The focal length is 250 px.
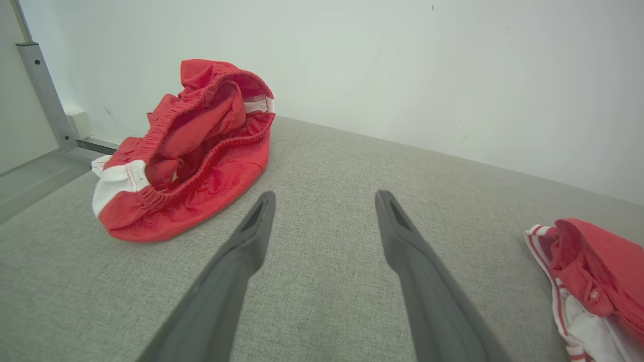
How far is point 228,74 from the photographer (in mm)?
242

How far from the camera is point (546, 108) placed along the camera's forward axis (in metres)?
0.535

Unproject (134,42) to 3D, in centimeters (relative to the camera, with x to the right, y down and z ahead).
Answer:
(-49.1, -38.9, 60.9)

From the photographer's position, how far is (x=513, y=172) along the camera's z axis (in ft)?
1.465

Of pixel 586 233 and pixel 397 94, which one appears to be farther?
pixel 397 94

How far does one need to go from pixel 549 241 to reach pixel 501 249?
0.045 metres

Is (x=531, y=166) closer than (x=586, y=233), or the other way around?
(x=586, y=233)

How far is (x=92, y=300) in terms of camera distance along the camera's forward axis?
0.544ft

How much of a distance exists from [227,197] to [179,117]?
85mm

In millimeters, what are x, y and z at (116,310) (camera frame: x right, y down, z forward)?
(-144, 84, 164)

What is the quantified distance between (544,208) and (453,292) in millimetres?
391

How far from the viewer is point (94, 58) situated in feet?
2.126

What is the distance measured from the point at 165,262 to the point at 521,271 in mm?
323

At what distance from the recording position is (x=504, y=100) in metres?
0.542

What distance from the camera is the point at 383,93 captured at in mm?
578

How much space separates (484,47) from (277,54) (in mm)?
452

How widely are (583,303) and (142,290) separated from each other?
0.343m

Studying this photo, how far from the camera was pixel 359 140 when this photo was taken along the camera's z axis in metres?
0.427

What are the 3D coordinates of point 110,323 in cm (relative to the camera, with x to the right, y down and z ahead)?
(-14.4, 9.0, 15.8)

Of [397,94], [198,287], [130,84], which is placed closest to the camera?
[198,287]

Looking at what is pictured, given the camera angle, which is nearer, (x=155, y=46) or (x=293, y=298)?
(x=293, y=298)

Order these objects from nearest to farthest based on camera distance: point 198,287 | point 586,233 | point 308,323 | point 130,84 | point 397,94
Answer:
point 198,287 < point 308,323 < point 586,233 < point 397,94 < point 130,84

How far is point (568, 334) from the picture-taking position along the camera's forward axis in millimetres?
184
